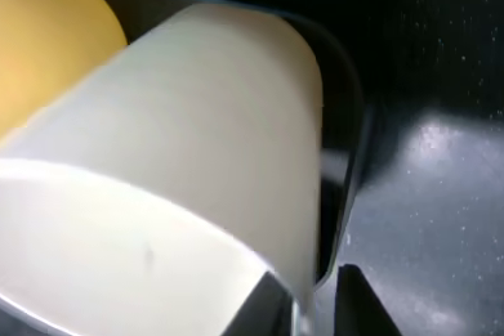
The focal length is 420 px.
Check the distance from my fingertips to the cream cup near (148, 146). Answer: 4.7 cm
